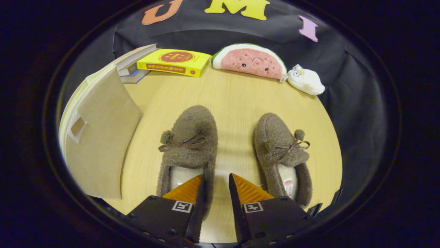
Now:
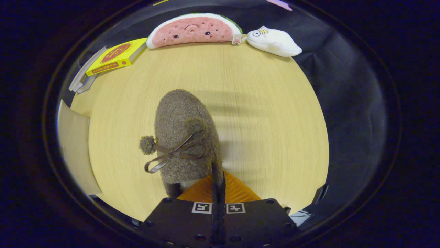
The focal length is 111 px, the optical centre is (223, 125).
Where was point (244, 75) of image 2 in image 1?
[293, 109]
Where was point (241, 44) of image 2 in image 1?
[284, 82]
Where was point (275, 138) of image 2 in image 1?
[314, 154]
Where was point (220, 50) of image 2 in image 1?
[272, 86]
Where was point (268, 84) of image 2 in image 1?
[306, 117]
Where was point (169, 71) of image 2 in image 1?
[243, 95]
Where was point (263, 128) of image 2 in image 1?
[308, 147]
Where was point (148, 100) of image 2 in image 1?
[232, 115]
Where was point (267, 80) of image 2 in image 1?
[305, 114]
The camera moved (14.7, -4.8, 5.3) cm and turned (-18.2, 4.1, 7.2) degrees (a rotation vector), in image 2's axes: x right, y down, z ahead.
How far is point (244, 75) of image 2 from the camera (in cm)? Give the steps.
Match in image 1: (293, 109)
Lens distortion: too large to triangulate
Depth by eye: about 24.4 cm
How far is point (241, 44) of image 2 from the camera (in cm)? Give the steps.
Match in image 1: (284, 82)
Lens distortion: too large to triangulate
Depth by eye: about 29.5 cm
